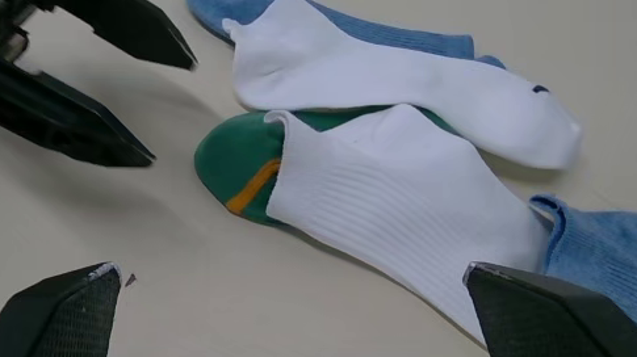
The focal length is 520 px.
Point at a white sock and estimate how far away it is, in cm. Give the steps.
Position in the image: (296, 63)
Opposite edges: (234, 41), (564, 110)
Apparent span = √((564 − 234)² + (110 − 41)²) = 337 px
Real span ≈ 18.6 cm
Distance = focal length × real span ÷ apparent span = 520 × 18.6 ÷ 337 = 28.7 cm
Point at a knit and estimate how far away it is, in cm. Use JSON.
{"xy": [614, 253], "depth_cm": 22.3}
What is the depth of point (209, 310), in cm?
20.4
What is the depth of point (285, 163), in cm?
23.2
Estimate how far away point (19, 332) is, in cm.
6.8
